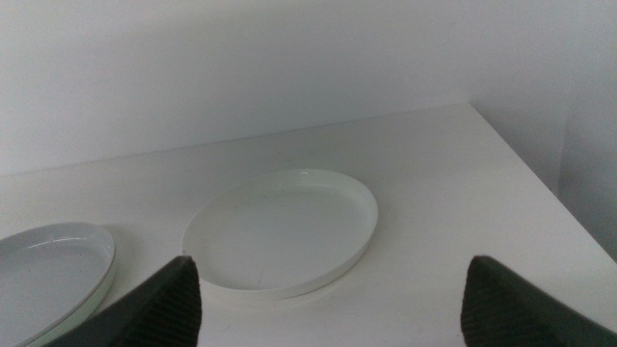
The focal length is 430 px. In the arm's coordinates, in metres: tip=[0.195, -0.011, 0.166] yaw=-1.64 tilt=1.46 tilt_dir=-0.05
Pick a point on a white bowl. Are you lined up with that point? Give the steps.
White bowl: pixel (280, 231)
Going straight down, the gripper lands: below the image
Gap right in the image ≈ -0.059 m
Gap up in the image ≈ 0.258 m
Image right, in the arm's axes = (cos(yaw), sin(yaw)) = (cos(-1.64), sin(-1.64)) = (-0.069, -0.998)
Image up, in the arm's axes = (-sin(yaw), cos(yaw)) = (0.998, -0.069)
Move = gap right * image right + gap up * image up = -0.059 * (-0.069, -0.998) + 0.258 * (0.998, -0.069) = (0.262, 0.041) m
New position = tip + move = (0.195, -0.011) + (0.262, 0.041) = (0.457, 0.030) m
Distance to move = sqrt(0.262^2 + 0.041^2) = 0.265 m
Lined up (within 0.02 m)? 0.265 >= 0.02, so no
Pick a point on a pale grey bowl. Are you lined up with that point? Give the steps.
Pale grey bowl: pixel (48, 260)
Going straight down, the gripper lands: below the image
Gap right in the image ≈ -0.297 m
Gap up in the image ≈ 0.261 m
Image right, in the arm's axes = (cos(yaw), sin(yaw)) = (cos(-1.64), sin(-1.64)) = (-0.069, -0.998)
Image up, in the arm's axes = (-sin(yaw), cos(yaw)) = (0.998, -0.069)
Move = gap right * image right + gap up * image up = -0.297 * (-0.069, -0.998) + 0.261 * (0.998, -0.069) = (0.281, 0.278) m
New position = tip + move = (0.195, -0.011) + (0.281, 0.278) = (0.476, 0.267) m
Distance to move = sqrt(0.281^2 + 0.278^2) = 0.395 m
Lined up (within 0.02 m)? 0.395 >= 0.02, so no
